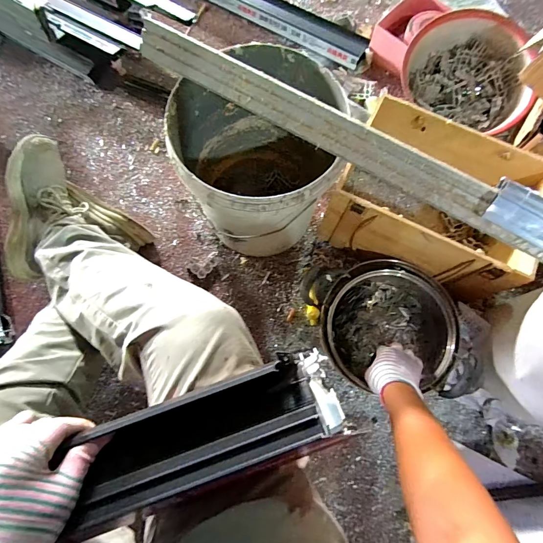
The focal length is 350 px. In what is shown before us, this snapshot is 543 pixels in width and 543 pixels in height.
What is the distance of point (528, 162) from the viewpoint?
2.232ft

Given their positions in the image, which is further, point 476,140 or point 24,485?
point 476,140

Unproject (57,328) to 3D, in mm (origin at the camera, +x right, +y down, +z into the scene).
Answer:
(-351, 93, 572)

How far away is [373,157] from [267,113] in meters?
0.17

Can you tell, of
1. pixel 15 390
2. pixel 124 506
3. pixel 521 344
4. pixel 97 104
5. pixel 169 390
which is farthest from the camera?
pixel 97 104

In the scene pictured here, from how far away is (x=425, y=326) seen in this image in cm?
74.3

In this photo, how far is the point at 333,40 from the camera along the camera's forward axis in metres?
1.00

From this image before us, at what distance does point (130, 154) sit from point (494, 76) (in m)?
0.91

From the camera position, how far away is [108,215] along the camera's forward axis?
29.68 inches

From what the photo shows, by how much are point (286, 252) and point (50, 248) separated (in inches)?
18.84

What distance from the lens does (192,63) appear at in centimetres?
54.5

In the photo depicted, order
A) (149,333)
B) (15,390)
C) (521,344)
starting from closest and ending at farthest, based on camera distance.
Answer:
(149,333), (15,390), (521,344)

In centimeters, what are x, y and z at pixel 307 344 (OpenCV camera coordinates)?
(8.0, 15.9, 76.4)

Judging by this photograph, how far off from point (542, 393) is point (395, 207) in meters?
0.48

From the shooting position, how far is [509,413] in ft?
2.48

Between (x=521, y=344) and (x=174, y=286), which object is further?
(x=521, y=344)

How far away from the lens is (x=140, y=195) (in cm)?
86.1

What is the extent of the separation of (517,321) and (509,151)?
0.33 m

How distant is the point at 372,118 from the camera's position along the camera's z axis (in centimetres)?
70.7

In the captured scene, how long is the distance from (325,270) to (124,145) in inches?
24.36

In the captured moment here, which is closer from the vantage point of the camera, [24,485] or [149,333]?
[24,485]

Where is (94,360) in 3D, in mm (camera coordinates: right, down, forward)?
(-285, 143, 562)

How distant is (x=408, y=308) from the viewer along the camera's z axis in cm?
75.3
